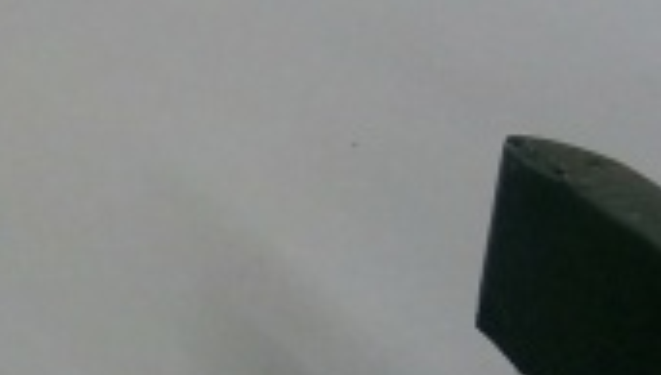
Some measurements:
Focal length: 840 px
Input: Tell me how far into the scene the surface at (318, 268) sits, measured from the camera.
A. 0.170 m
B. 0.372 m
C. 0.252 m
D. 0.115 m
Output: A.
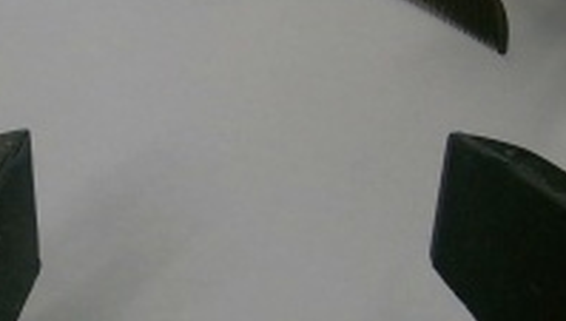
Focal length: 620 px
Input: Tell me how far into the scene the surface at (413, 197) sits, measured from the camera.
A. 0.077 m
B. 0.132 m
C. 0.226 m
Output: C.
